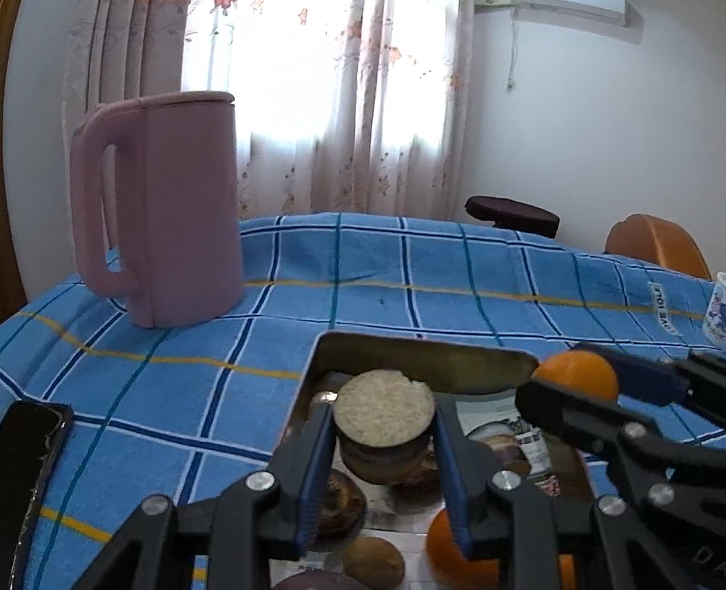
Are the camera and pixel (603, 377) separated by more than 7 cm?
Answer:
Yes.
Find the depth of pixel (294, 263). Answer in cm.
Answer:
Approximately 41.6 cm.
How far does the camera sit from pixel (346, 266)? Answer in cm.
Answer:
Approximately 40.7 cm.
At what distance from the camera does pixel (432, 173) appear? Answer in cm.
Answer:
Approximately 209.3 cm.
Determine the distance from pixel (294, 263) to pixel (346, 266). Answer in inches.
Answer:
Approximately 2.5 in.
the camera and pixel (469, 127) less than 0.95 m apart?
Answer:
No.
